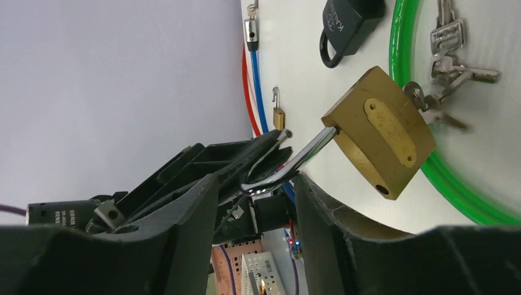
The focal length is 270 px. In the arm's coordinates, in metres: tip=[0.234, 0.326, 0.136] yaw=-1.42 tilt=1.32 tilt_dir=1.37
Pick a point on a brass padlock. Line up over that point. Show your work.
Brass padlock: pixel (384, 139)
Going straight down, the gripper lands at: (272, 175)
Error right in the picture: about 0.006 m
Error up in the picture: about 0.016 m
Picture right, in the arm's axes = (cos(yaw), sin(yaw)) = (cos(-1.42), sin(-1.42)) = (0.150, -0.989)
Picture up, in the arm's axes = (-sin(yaw), cos(yaw)) = (0.989, 0.150)
Move = error right * picture right + error up * picture up = 0.006 * (0.150, -0.989) + 0.016 * (0.989, 0.150) = (0.017, -0.004) m
Goal = tip + move = (0.234, 0.326) + (0.017, -0.004) = (0.251, 0.322) m
Length of the move = sqrt(0.017^2 + (-0.004)^2) = 0.017 m
Lined up to begin with (within 0.02 m)? 0.017 < 0.02, so yes
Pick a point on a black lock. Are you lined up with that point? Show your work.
Black lock: pixel (351, 16)
Going straight down, the gripper lands at: (272, 175)
Error right in the picture: about -0.084 m, after correcting for the viewing angle (in raw pixels, the point is right of the landing spot)
Error up in the picture: about 0.072 m
Picture right, in the arm's axes = (cos(yaw), sin(yaw)) = (cos(-1.42), sin(-1.42)) = (0.150, -0.989)
Picture up, in the arm's axes = (-sin(yaw), cos(yaw)) = (0.989, 0.150)
Move = error right * picture right + error up * picture up = -0.084 * (0.150, -0.989) + 0.072 * (0.989, 0.150) = (0.059, 0.094) m
Goal = tip + move = (0.234, 0.326) + (0.059, 0.094) = (0.293, 0.420) m
Length of the move = sqrt(0.059^2 + 0.094^2) = 0.111 m
Lined up (within 0.02 m)? 0.111 >= 0.02, so no
